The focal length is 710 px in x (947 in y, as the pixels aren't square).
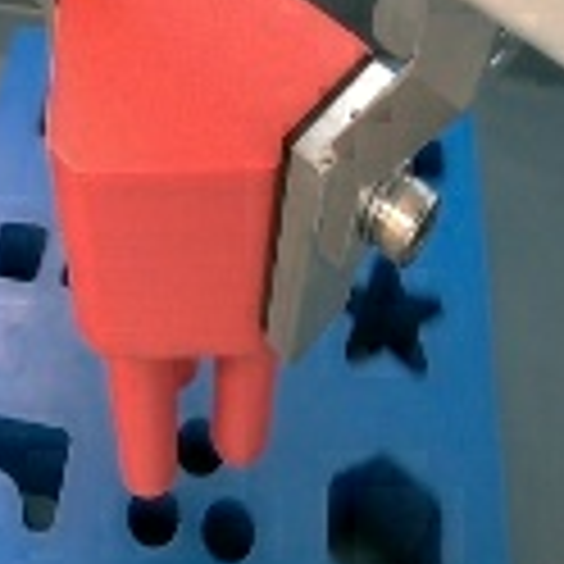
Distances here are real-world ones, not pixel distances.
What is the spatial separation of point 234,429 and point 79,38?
8.4 centimetres

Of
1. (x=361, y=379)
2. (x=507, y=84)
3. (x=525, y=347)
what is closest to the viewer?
(x=361, y=379)

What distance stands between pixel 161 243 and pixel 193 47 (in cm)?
2.7

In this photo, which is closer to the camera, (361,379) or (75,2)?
(75,2)

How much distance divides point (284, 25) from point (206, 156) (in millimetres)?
28

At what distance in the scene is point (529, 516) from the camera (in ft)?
1.047

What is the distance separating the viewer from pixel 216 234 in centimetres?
12.2

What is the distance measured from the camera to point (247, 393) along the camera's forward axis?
169mm

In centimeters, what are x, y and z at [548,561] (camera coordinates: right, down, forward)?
(10.8, 8.7, 31.0)

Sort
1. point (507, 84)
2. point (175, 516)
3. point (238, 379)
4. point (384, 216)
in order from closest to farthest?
1. point (384, 216)
2. point (238, 379)
3. point (175, 516)
4. point (507, 84)

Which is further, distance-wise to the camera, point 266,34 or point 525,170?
point 525,170

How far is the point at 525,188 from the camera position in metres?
0.410

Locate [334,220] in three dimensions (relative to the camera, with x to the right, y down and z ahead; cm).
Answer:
(0.8, -0.7, 11.5)

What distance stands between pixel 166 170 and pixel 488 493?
191mm

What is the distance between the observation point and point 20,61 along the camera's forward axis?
0.348 metres

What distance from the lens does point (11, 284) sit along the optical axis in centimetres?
28.3

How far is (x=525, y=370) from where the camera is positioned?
13.94 inches

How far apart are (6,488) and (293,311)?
160 mm

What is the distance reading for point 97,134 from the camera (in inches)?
4.51

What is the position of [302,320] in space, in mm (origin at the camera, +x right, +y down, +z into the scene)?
(3, 5, 130)

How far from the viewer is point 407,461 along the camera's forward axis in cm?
26.7

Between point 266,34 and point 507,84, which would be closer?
point 266,34

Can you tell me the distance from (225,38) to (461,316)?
19.6 centimetres
